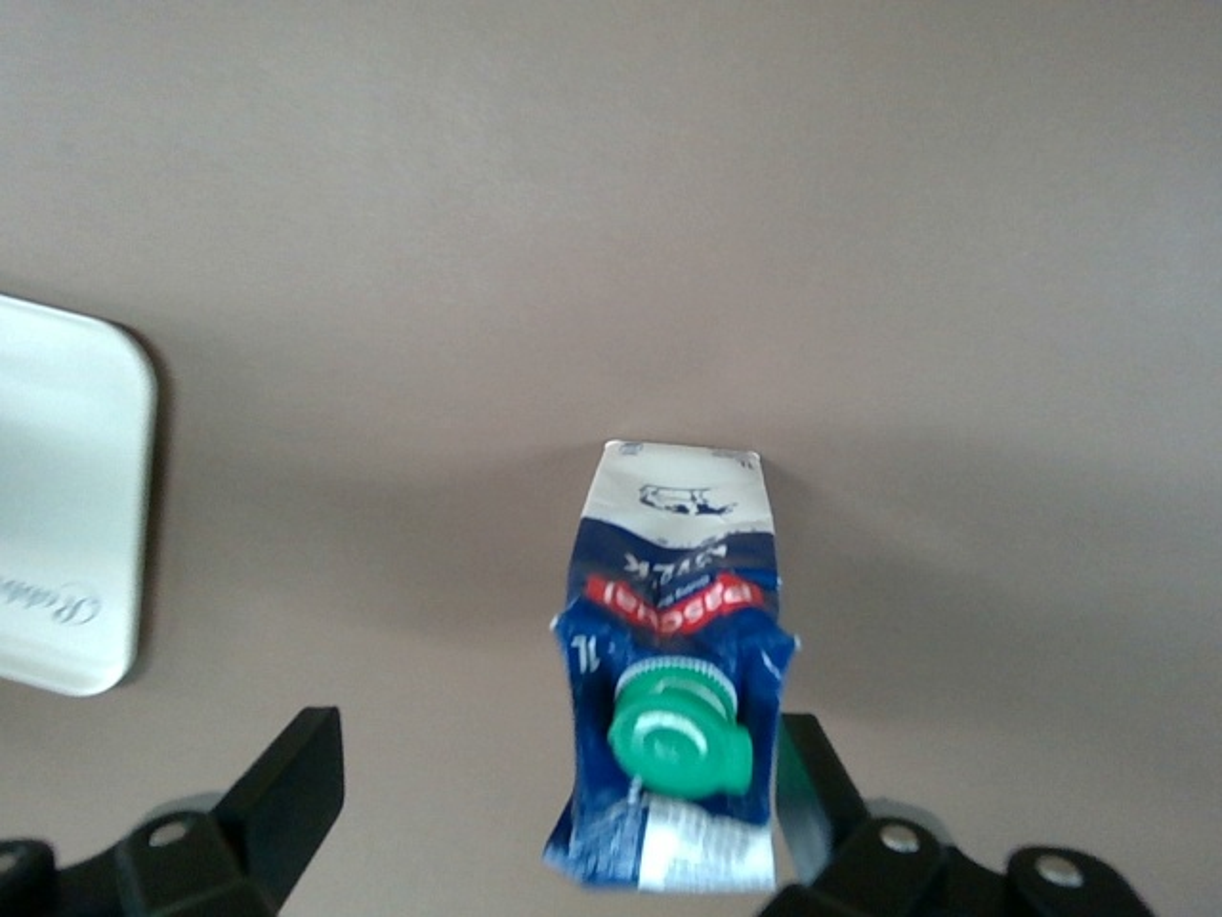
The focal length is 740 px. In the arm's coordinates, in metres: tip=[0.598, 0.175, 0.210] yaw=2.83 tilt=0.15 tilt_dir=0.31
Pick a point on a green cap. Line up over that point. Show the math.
Green cap: at (676, 736)
Spot straight below the gripper: (576, 699)
Error right in the image ≈ 0.023 m
Error up in the image ≈ -0.001 m
Image right, in the arm's axes = (cos(yaw), sin(yaw)) = (cos(2.83), sin(2.83)) = (-0.952, 0.307)
Image up, in the arm's axes = (-sin(yaw), cos(yaw)) = (-0.307, -0.952)
Move = error right × image right + error up × image up = 0.023 × (-0.952, 0.307) + (-0.001) × (-0.307, -0.952) = (-0.022, 0.008) m
New position = tip + move = (0.598, 0.175) + (-0.022, 0.008) = (0.576, 0.183) m
Distance to move = √((-0.022)² + 0.008²) = 0.023 m
Lined up to begin with (within 0.02 m)? 0.023 ≥ 0.02, so no
